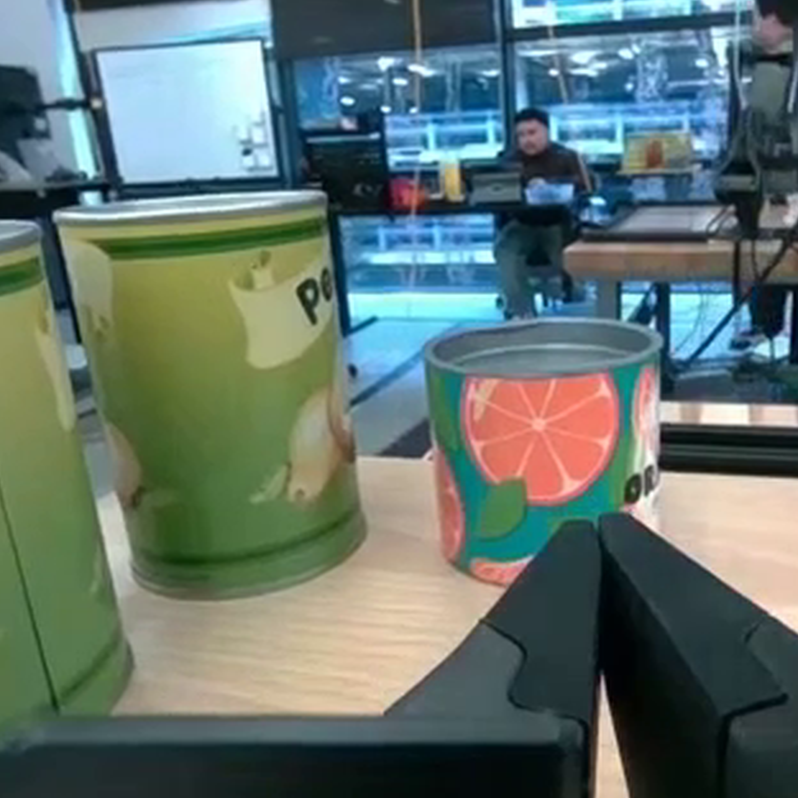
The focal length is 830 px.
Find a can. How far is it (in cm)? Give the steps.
Location: (203, 272)
Edges: (189, 198), (239, 594)
Apparent span = √((239 − 189)² + (594 − 198)²) = 399 px
Physical span ≈ 10.0 cm
Depth = focal length × physical span / apparent span = 830 × 10.0 / 399 = 20.8 cm
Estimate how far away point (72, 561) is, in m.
0.168
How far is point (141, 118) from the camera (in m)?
4.470
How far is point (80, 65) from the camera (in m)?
4.424
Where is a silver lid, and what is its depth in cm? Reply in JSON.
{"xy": [259, 203], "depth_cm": 20.5}
